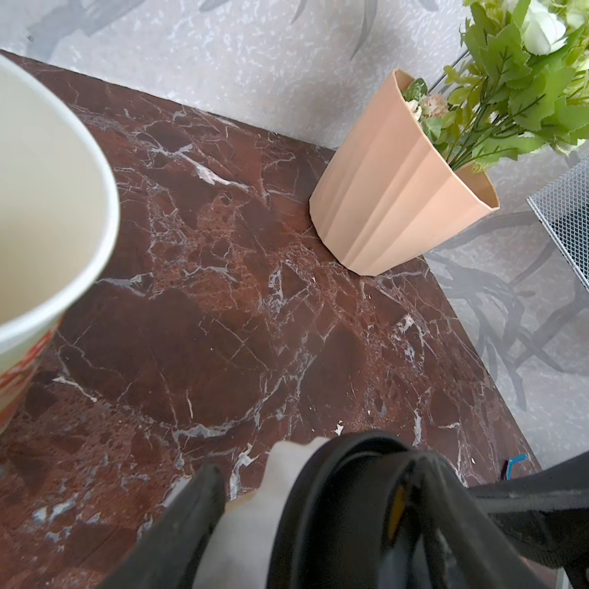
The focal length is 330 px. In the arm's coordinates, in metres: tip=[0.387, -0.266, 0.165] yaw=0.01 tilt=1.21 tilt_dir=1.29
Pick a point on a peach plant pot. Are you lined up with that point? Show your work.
Peach plant pot: pixel (391, 201)
Where the gripper would land if lowered straight down: (319, 480)
Error right in the picture ≈ 0.143 m
Error up in the picture ≈ 0.280 m
Picture right, in the arm's axes = (cos(yaw), sin(yaw)) = (cos(0.01), sin(0.01)) = (1.000, 0.010)
Picture up, in the arm's axes = (-sin(yaw), cos(yaw)) = (-0.010, 1.000)
Move = error right · picture right + error up · picture up = 0.143 · (1.000, 0.010) + 0.280 · (-0.010, 1.000) = (0.140, 0.281) m
Target = tip + move = (0.387, -0.266) + (0.140, 0.281) = (0.527, 0.015) m
Length of the move = √(0.140² + 0.281²) = 0.314 m
Lined up (within 0.02 m)? 0.314 ≥ 0.02, so no
